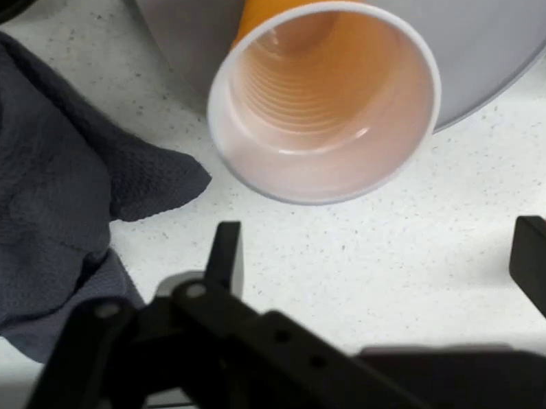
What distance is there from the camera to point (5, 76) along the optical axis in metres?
0.25

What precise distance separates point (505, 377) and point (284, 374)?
0.04 meters

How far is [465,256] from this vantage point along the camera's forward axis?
454 millimetres

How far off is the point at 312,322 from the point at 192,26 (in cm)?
30.9

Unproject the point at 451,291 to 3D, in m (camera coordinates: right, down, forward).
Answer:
(0.172, 0.084, 0.484)

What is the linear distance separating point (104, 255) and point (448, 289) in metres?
0.32

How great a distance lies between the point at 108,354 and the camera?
0.309 ft

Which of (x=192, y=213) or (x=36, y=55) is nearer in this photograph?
(x=36, y=55)

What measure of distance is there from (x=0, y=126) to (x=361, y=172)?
0.20 m

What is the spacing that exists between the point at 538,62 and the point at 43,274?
34.9 cm

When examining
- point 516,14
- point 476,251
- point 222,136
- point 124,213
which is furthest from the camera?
point 476,251

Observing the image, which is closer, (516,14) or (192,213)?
(516,14)

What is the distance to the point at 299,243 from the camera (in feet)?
1.36

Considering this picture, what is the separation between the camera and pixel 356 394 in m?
0.07

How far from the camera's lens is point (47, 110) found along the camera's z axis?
27.3 centimetres

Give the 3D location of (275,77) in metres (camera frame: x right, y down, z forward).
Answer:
(0.002, -0.071, 0.276)

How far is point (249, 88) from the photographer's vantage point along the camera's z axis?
239 millimetres

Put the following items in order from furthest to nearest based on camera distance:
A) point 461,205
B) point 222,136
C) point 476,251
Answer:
1. point 476,251
2. point 461,205
3. point 222,136

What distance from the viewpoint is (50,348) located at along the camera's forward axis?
0.34 m

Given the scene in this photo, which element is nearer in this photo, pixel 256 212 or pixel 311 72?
pixel 311 72

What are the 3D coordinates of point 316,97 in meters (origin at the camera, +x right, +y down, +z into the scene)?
(0.024, -0.057, 0.266)

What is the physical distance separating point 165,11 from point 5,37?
9.0 centimetres

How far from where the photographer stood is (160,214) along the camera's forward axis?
14.90 inches
